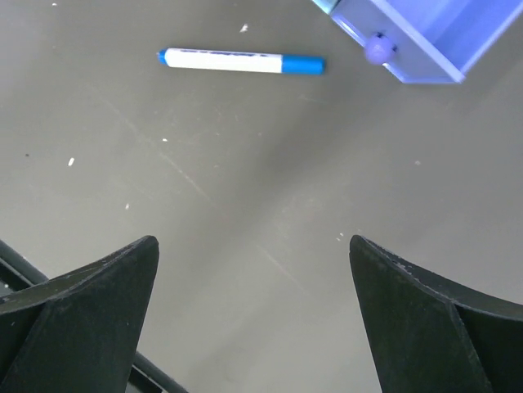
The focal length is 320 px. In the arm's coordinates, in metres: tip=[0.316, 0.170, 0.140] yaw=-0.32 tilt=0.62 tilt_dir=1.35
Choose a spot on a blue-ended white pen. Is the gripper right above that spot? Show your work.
Blue-ended white pen: at (175, 57)
Spot straight below the gripper: (265, 186)
Gap right in the image ≈ -0.068 m
Gap up in the image ≈ 0.098 m
Image right, in the arm's axes = (cos(yaw), sin(yaw)) = (cos(-0.32), sin(-0.32)) = (0.949, -0.315)
Image up, in the arm's axes = (-sin(yaw), cos(yaw)) = (0.315, 0.949)
Move = gap right × image right + gap up × image up = -0.068 × (0.949, -0.315) + 0.098 × (0.315, 0.949) = (-0.034, 0.114) m
New position = tip + move = (0.316, 0.170) + (-0.034, 0.114) = (0.282, 0.284) m
Length of the move = √((-0.034)² + 0.114²) = 0.119 m
Lined up (within 0.02 m)? 0.119 ≥ 0.02, so no
